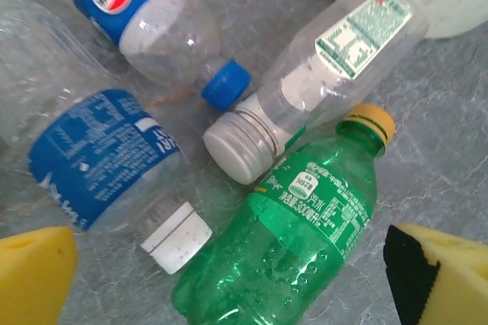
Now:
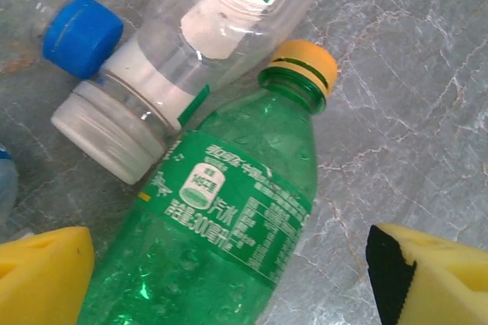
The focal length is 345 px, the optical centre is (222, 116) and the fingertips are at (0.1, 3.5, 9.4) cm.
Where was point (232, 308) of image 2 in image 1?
[315, 267]
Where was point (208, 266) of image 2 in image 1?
[303, 237]
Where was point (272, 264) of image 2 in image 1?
[343, 244]
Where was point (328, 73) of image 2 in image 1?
[388, 129]
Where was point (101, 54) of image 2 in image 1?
[237, 98]
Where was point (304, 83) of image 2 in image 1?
[371, 133]
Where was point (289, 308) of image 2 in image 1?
[343, 306]
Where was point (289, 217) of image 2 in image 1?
[357, 216]
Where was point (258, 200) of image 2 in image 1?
[338, 200]
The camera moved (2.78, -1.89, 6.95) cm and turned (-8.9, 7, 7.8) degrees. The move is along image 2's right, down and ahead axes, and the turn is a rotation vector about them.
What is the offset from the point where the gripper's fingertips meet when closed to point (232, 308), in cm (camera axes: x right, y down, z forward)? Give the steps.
Same point in image 1: (315, 267)
Lens distortion: small
Corrected for the turn = (315, 267) rotated by (8.9, -7, -7.8) degrees = (282, 194)
Disparity in y = 194 - 308 = -114 px
Pixels from centre = 194 - 116 = 78 px
Depth = (focal length * move down - pixels from centre * move ahead) / disparity = (345 * (-1.89) - 78 * 6.95) / (-114) = (-652.05 - 542.1) / (-114) = -1194.15 / (-114) = 10.5 cm
Right of the camera = (x - centre x) * depth / focal length = (232 - 222) * 10.5 / 345 = 0.3 cm
Down from the camera = (y - centre y) * depth / focal length = (308 - 116) * 10.5 / 345 = 5.8 cm
Offset = (right, down, depth) - fingertips = (0.3, 5.8, 10.5) - (0.1, 3.5, 9.4) = (0.2, 2.3, 1.1) cm
Between the fingers? no
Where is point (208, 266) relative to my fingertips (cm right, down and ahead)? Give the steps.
Same point in image 1: (303, 237)
Lens distortion: small
Corrected for the turn = (303, 237) rotated by (8.9, -7, -7.8) degrees = (269, 169)
Disparity in y = 169 - 266 = -97 px
Pixels from centre = 169 - 116 = 53 px
Depth = (focal length * move down - pixels from centre * move ahead) / disparity = (345 * (-1.89) - 53 * 6.95) / (-97) = (-652.05 - 368.35) / (-97) = -1020.4 / (-97) = 10.5 cm
Right of the camera = (x - centre x) * depth / focal length = (208 - 222) * 10.5 / 345 = -0.4 cm
Down from the camera = (y - centre y) * depth / focal length = (266 - 116) * 10.5 / 345 = 4.6 cm
Offset = (right, down, depth) - fingertips = (-0.4, 4.6, 10.5) - (0.1, 3.5, 9.4) = (-0.5, 1.1, 1.1) cm
Between the fingers? maybe
